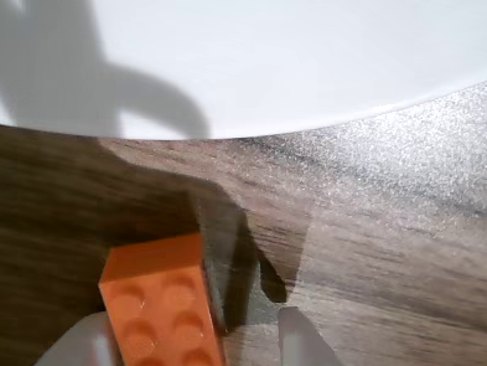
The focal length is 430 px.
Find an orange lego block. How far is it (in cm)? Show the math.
Pixel: (154, 293)
Edges: (118, 341), (212, 323)
Span in pixels = sqrt((212 - 118)**2 + (341 - 323)**2) = 96 px
True span ~ 1.8 cm
Depth = focal length * true span / span in pixels = 430 * 1.8 / 96 = 8.1 cm
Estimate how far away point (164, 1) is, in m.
0.07
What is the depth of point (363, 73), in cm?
6.7
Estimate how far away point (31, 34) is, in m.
0.06
